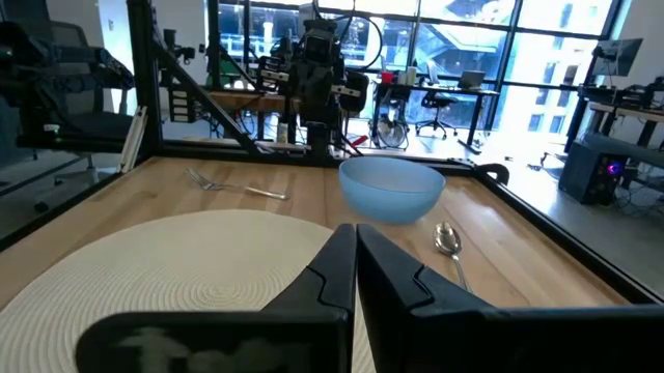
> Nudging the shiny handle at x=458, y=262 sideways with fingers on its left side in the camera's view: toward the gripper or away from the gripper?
away from the gripper
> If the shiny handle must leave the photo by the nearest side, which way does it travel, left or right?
right
